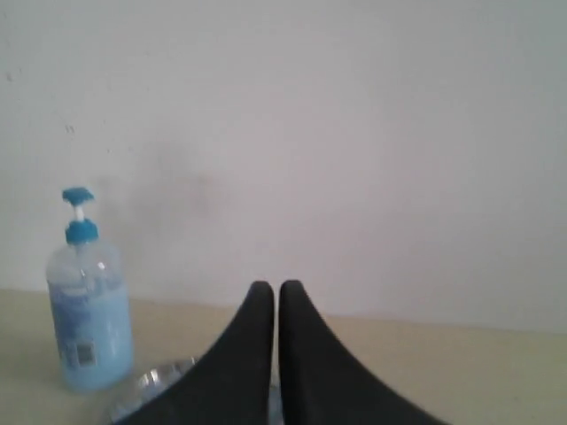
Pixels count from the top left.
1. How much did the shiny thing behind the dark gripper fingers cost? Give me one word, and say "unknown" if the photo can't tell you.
Unknown
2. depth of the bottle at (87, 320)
0.533 m
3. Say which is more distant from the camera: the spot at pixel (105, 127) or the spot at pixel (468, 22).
the spot at pixel (105, 127)
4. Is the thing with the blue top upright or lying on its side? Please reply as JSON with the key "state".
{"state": "upright"}
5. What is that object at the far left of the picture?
A pump bottle
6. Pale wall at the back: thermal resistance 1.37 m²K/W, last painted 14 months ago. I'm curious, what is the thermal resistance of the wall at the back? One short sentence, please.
The wall's thermal resistance is 1.37 m²K/W.
